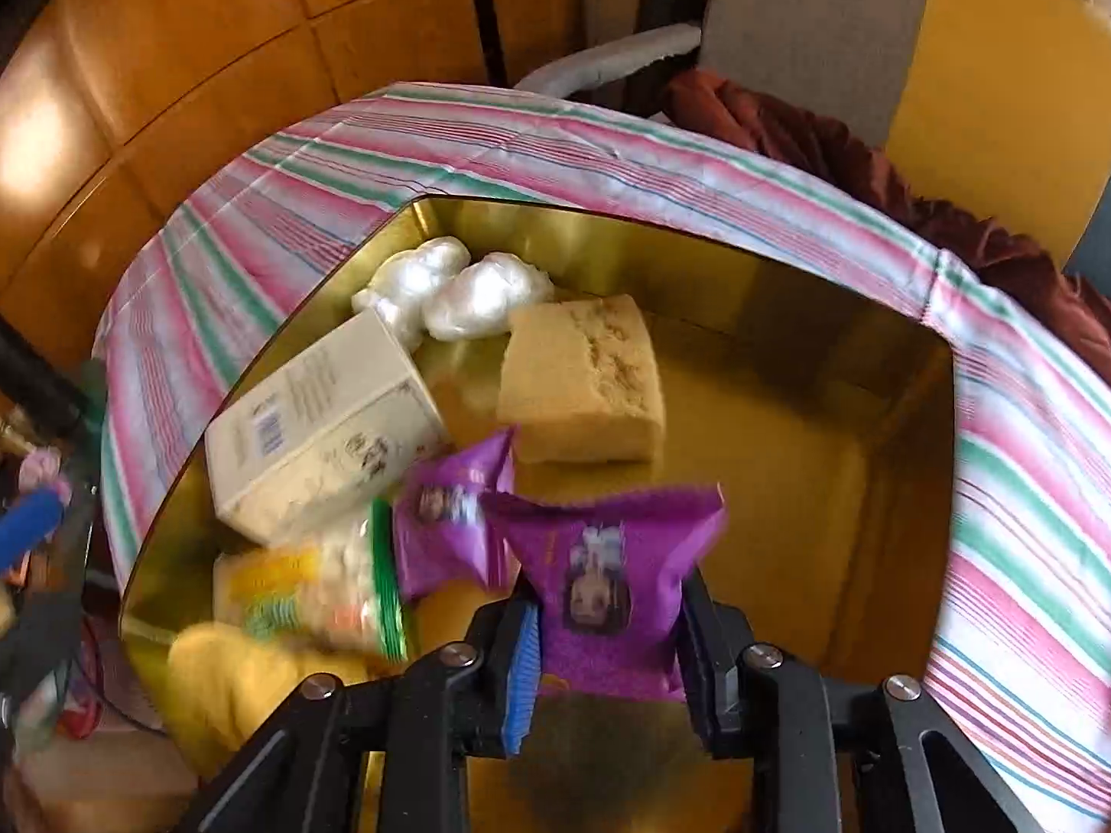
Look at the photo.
**Does the sponge at pixel (x=579, y=371) have a width larger than 0.08 metres? Return a boolean.**
false

**The snack packet at pixel (x=329, y=585) remains still. In the picture, must the sponge at pixel (x=579, y=371) travel down or up to get to it?**
down

**Which horizontal direction does the purple packet at pixel (x=609, y=564) take toward the snack packet at pixel (x=329, y=585) in this image, right or left?**
left

**Against the snack packet at pixel (x=329, y=585), is the sponge at pixel (x=579, y=371) positioned right or left in this shot?**
right

**The purple packet at pixel (x=609, y=564) is the target. Does the snack packet at pixel (x=329, y=585) need to go farther from the camera or closer to it to reach it? Answer with one word.**
closer

**Answer farther or closer: relative to the camera, which way must the sponge at pixel (x=579, y=371) move to reach the purple packet at pixel (x=609, y=564)?**
closer

**To get to the sponge at pixel (x=579, y=371), what vertical direction in the photo does the purple packet at pixel (x=609, y=564) need to move in?**
up

